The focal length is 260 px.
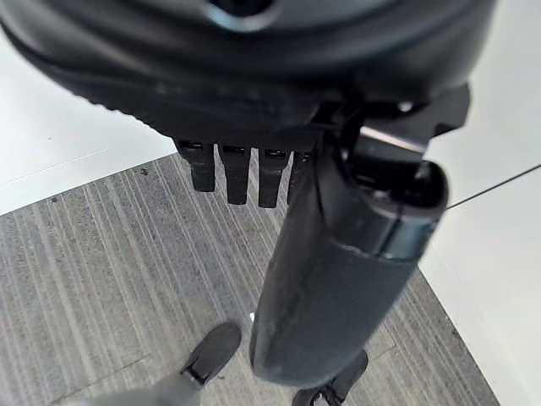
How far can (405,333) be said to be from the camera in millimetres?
597

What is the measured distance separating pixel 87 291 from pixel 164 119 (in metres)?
0.664

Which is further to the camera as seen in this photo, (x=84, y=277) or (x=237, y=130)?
(x=84, y=277)

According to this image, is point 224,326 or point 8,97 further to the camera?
point 224,326

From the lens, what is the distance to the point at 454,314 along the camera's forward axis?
0.603m

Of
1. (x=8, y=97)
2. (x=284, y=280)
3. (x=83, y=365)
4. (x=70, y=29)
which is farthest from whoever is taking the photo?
(x=83, y=365)

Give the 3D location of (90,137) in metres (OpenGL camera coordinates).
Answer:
(-0.384, 0.149, -0.510)

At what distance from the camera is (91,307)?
548mm

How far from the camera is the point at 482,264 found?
0.473 metres

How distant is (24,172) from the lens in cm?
51.0

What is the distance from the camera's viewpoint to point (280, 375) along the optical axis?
7.5cm

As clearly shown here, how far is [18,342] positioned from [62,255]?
0.188 metres

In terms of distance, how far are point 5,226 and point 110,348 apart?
0.378 m

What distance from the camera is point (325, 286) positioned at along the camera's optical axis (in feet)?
0.176

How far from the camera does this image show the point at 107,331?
53.9 centimetres

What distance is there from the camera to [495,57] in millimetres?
319

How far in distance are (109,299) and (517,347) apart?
82.8cm

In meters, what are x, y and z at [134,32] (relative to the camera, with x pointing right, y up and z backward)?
(-0.024, 0.029, -0.041)

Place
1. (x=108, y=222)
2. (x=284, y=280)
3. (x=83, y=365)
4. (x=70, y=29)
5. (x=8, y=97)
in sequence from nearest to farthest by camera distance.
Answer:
(x=70, y=29) → (x=284, y=280) → (x=8, y=97) → (x=83, y=365) → (x=108, y=222)

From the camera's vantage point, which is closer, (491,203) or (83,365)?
(491,203)

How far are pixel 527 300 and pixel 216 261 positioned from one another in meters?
0.593

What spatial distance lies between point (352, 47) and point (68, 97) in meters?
0.541

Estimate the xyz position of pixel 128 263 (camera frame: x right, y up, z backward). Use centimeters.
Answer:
(-35.4, -11.8, -58.3)
